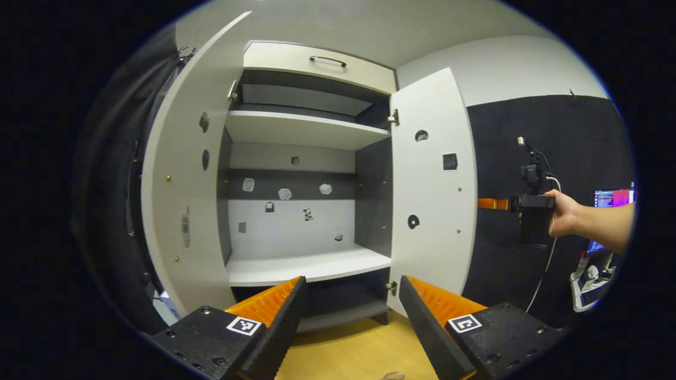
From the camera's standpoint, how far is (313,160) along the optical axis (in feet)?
2.335

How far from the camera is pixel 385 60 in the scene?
5.756 ft

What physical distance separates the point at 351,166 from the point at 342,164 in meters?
0.043

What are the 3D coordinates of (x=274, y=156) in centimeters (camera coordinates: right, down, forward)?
(-23.1, -13.9, 65.5)

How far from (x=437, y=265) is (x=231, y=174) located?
0.688 metres

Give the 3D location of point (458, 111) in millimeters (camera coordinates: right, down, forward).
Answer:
(259, -199, 320)

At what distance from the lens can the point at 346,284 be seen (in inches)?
26.83

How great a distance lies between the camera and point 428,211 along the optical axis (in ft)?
1.326

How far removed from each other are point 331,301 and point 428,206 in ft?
1.564

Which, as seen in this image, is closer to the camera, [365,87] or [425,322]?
[425,322]

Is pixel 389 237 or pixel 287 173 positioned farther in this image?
pixel 287 173

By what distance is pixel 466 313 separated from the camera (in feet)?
0.216

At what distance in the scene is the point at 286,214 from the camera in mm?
654

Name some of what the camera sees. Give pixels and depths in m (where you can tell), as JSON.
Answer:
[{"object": "cabinet", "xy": [305, 217], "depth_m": 0.682}, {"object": "table", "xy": [347, 353]}]

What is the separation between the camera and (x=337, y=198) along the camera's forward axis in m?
0.736

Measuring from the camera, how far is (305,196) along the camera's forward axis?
0.687m

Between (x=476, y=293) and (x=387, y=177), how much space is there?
108.1 centimetres

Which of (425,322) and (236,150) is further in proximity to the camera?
(236,150)
